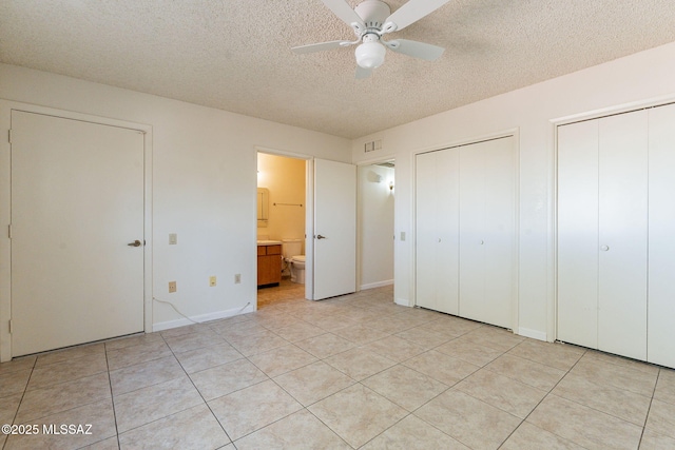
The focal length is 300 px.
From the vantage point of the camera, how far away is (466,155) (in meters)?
3.46

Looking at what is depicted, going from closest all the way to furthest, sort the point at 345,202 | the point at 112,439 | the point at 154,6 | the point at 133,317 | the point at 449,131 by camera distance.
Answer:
the point at 112,439 < the point at 154,6 < the point at 133,317 < the point at 449,131 < the point at 345,202

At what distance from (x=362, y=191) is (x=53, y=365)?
159 inches

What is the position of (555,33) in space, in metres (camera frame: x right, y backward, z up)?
(1.51, -2.08, 1.34)

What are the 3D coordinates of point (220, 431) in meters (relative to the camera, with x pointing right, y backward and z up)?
(-0.63, -1.63, -1.12)

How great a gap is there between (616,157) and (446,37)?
1.76 meters

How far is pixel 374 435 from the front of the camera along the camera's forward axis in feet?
5.22

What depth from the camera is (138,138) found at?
9.91 ft

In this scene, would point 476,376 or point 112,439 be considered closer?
point 112,439

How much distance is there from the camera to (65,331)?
268 cm

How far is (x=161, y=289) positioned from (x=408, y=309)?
2.92 metres

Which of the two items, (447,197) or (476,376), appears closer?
(476,376)

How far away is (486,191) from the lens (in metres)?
3.30

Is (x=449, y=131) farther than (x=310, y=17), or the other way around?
(x=449, y=131)

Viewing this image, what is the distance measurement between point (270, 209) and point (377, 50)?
173 inches

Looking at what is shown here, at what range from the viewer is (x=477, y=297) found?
3393 millimetres

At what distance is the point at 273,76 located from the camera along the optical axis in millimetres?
2721

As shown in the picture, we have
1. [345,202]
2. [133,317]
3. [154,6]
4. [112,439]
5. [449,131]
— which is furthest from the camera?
[345,202]

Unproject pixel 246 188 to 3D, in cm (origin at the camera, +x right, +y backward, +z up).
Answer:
(-114, -373, 46)

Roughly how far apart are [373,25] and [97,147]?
271 centimetres

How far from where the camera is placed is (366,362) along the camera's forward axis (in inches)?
95.3

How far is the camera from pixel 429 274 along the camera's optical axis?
152 inches

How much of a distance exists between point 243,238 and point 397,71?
2.54 metres
